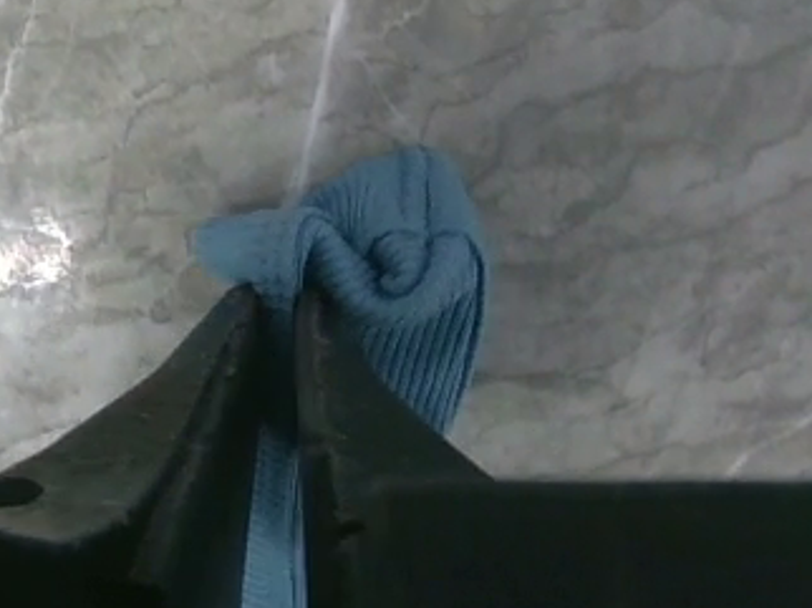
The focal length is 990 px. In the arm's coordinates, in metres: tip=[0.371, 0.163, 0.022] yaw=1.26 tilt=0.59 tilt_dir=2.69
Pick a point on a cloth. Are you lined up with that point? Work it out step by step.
Cloth: pixel (384, 235)
Spot straight below the gripper: (276, 315)
Gap right in the picture ≈ 0.016 m
Gap up in the picture ≈ 0.012 m
Picture right, in the arm's axes = (cos(yaw), sin(yaw)) = (cos(1.26), sin(1.26)) = (0.306, 0.952)
Picture up, in the arm's axes = (-sin(yaw), cos(yaw)) = (-0.952, 0.306)
Move = gap right × picture right + gap up × picture up = 0.016 × (0.306, 0.952) + 0.012 × (-0.952, 0.306) = (-0.007, 0.019) m
New position = tip + move = (0.371, 0.163) + (-0.007, 0.019) = (0.364, 0.182) m
Length of the move = √((-0.007)² + 0.019²) = 0.02025 m
Lined up (within 0.02 m)? 0.02025 ≥ 0.02, so no
